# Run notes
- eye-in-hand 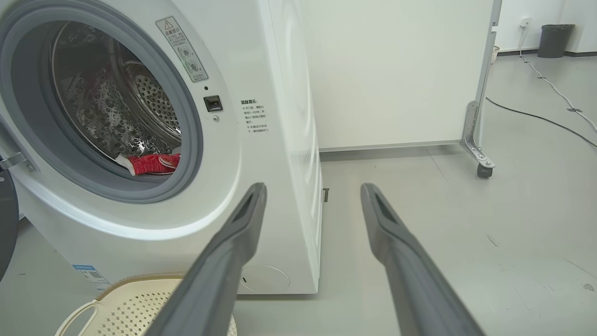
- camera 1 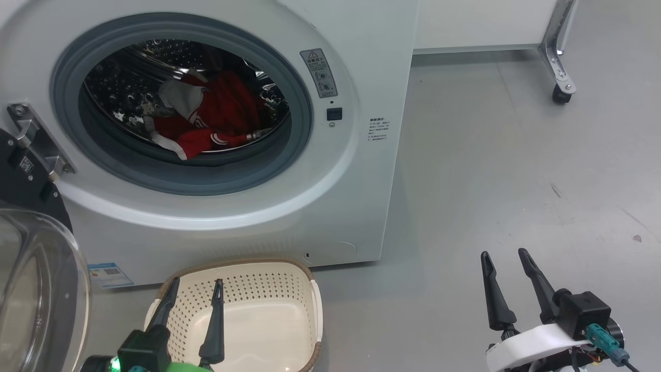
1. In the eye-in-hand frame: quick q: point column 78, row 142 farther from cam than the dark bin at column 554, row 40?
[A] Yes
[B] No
B
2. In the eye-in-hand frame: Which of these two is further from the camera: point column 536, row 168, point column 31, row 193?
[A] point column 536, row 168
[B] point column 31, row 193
A
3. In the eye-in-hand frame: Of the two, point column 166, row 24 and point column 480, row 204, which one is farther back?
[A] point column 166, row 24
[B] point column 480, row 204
B
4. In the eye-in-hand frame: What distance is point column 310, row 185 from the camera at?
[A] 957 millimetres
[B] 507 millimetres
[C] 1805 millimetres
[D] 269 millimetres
B
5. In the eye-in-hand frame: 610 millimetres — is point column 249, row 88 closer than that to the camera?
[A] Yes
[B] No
A
